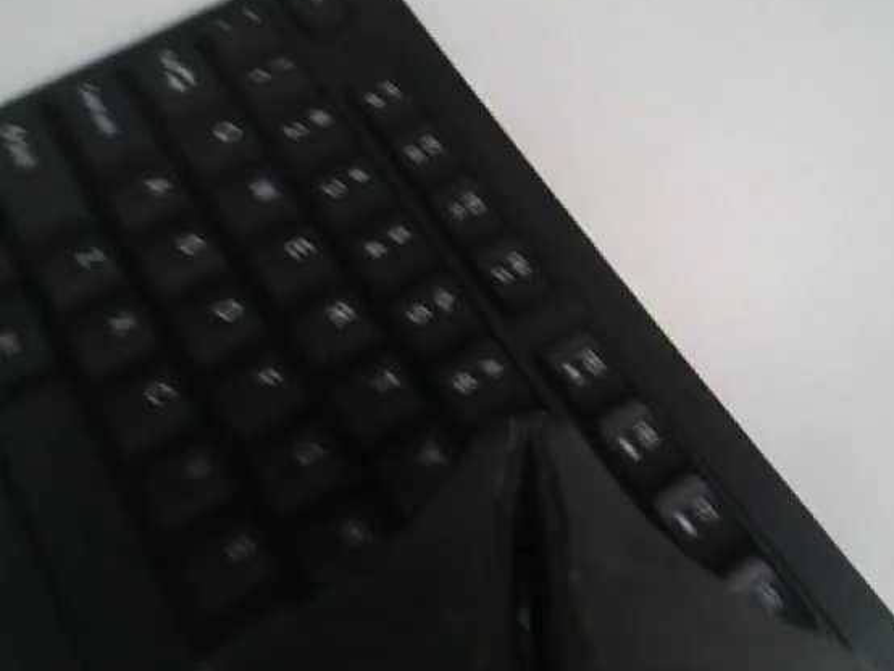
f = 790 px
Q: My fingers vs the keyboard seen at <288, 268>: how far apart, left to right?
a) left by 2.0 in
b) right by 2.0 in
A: a)
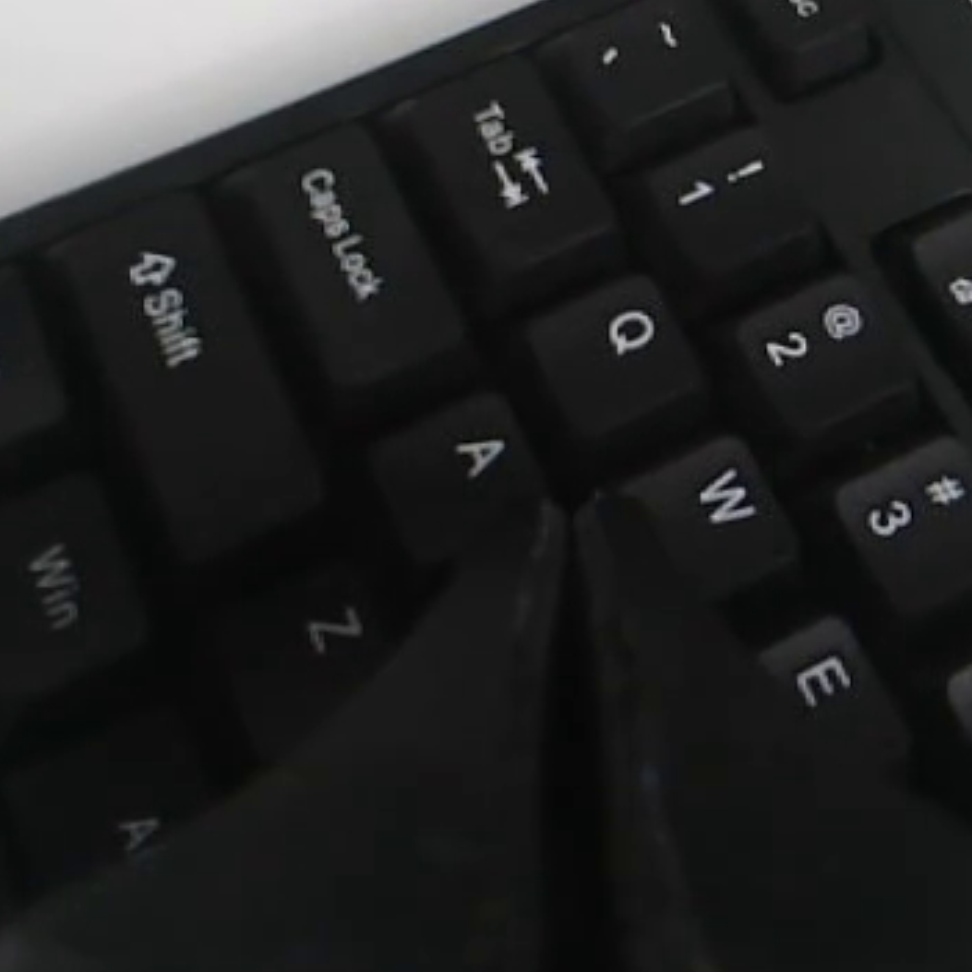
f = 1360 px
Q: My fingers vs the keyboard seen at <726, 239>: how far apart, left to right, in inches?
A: right by 0.7 in
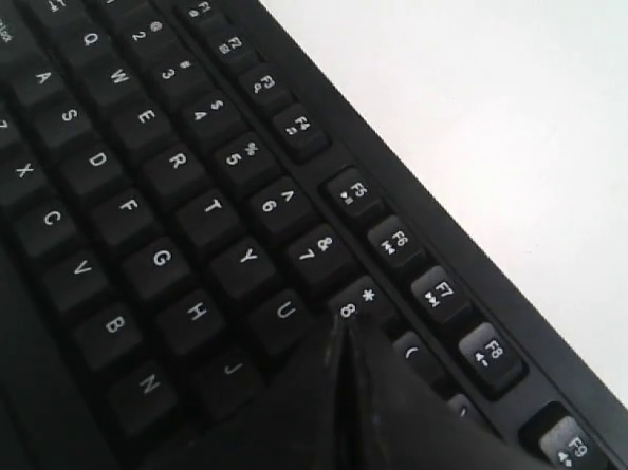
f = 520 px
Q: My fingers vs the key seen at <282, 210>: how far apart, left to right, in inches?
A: left by 0.7 in
